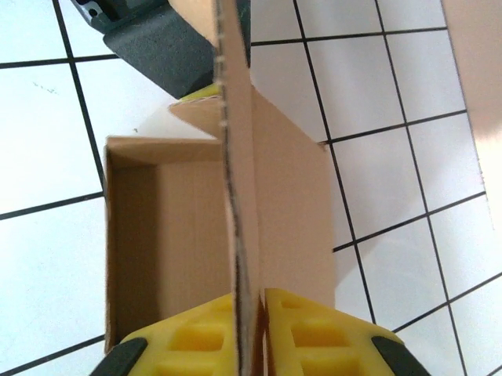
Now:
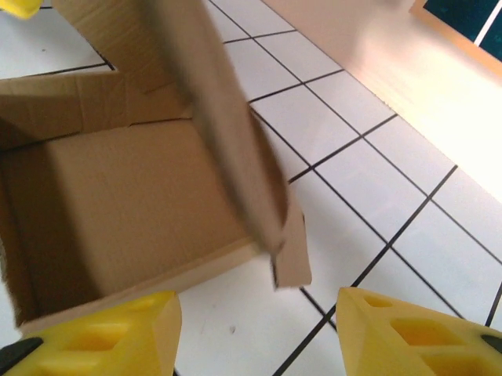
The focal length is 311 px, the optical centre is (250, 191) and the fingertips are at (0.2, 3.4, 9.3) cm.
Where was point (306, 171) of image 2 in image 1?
[348, 245]
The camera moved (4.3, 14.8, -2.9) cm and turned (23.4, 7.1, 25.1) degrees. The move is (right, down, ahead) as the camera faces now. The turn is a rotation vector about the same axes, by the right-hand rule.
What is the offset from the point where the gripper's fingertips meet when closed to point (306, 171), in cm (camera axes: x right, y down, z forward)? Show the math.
In image 1: (348, 245)
Lens distortion: small
Corrected for the turn = (348, 245) rotated by (-23.4, -7.1, -25.1) degrees = (362, 338)
Parallax in y = 338 - 171 = 167 px
Pixels from centre = 338 - 191 = 147 px
Depth = (focal length · move down - pixels from centre · move ahead) / parallax = (311 · 14.8 - 147 · (-2.9)) / 167 = (4602.8 - (-426.3)) / 167 = 5029.1 / 167 = 30.1 cm
Right of the camera = (x - centre x) · depth / focal length = (306 - 250) · 30.1 / 311 = 5.4 cm
Down from the camera = (y - centre y) · depth / focal length = (171 - 191) · 30.1 / 311 = -1.9 cm
From the fingertips = (right, down, depth) - fingertips = (5.4, -1.9, 30.1) - (0.2, 3.4, 9.3) = (5.2, -5.3, 20.8) cm
Between the fingers? no
